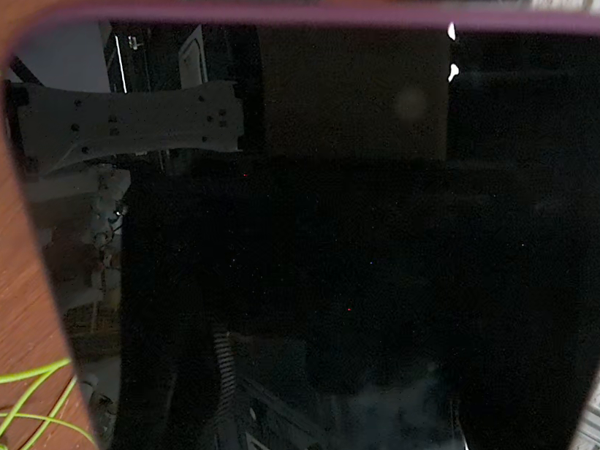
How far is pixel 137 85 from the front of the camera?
5.3 centimetres

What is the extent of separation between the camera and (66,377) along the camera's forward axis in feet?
0.829

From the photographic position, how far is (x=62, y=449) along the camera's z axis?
26.6 cm

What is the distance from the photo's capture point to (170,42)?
0.051 metres

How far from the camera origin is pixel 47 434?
10.04 inches

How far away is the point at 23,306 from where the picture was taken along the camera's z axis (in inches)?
8.73

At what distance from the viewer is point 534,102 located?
0.049 metres

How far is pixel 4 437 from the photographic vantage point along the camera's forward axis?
23.6cm

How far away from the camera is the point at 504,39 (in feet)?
0.157
